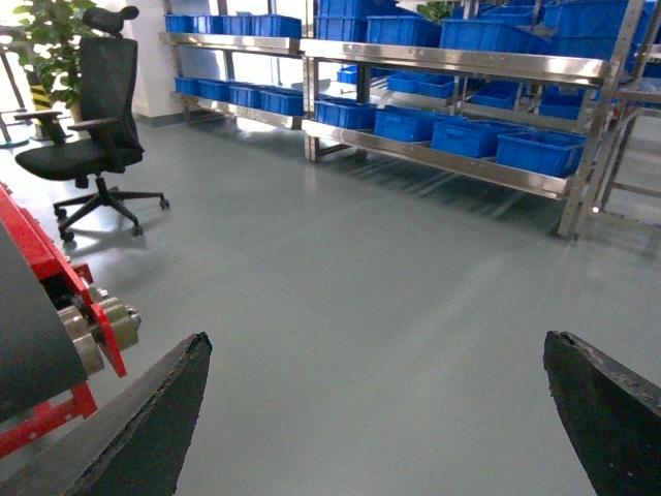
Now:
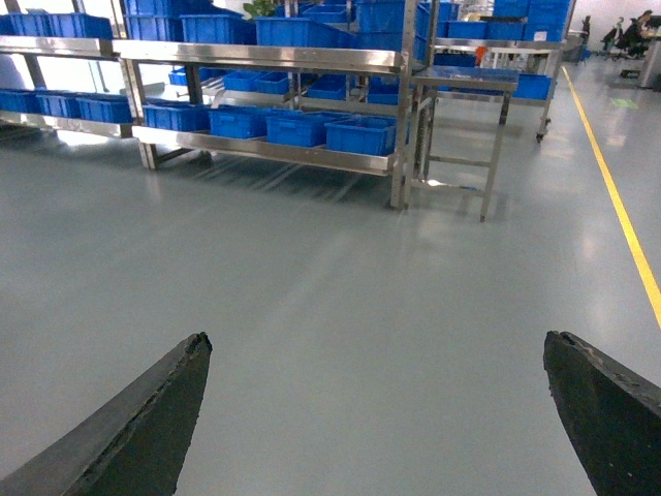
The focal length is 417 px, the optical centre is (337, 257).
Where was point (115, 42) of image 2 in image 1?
[302, 41]
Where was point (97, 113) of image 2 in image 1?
[275, 105]
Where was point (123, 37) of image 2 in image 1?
[310, 37]
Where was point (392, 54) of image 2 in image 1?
[599, 63]
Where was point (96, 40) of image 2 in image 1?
[287, 39]
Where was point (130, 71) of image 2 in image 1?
[310, 68]
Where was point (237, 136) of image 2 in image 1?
[399, 139]
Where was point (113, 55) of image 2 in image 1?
[298, 53]
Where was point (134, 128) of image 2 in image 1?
[304, 121]
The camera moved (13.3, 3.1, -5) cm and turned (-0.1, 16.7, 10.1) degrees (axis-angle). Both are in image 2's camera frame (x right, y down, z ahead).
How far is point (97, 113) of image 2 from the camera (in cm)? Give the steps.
In image 1: (275, 105)
Lens distortion: small
Corrected for the turn = (275, 105) rotated by (0.1, -16.7, -10.1) degrees = (112, 115)
Parallax in x = 112 - 97 = 15 px
Pixels from centre = 112 - 337 = -225 px
Depth = (focal length × move right - pixels from centre × move ahead) / parallax = (417 × 13.3 - (-225) × (-5)) / 15 = (5546.1 - 1125) / 15 = 4421.1 / 15 = 294.7 cm
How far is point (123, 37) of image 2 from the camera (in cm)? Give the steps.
In image 1: (310, 37)
Lens distortion: small
Corrected for the turn = (310, 37) rotated by (0.1, -16.7, -10.1) degrees = (140, 39)
Parallax in x = 140 - 123 = 17 px
Pixels from centre = 140 - 337 = -197 px
Depth = (focal length × move right - pixels from centre × move ahead) / parallax = (417 × 13.3 - (-197) × (-5)) / 17 = (5546.1 - 985) / 17 = 4561.1 / 17 = 268.3 cm
